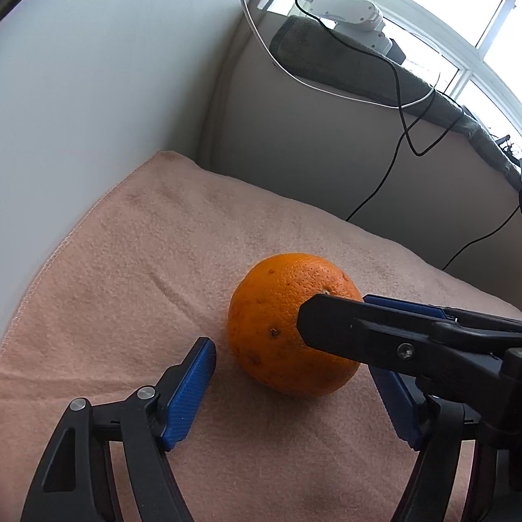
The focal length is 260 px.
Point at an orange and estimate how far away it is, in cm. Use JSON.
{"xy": [268, 347], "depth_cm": 10.1}
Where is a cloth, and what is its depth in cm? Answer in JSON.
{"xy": [147, 273], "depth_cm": 13.6}
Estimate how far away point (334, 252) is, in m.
0.219
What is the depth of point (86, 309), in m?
0.103
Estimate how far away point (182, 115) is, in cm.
22.6
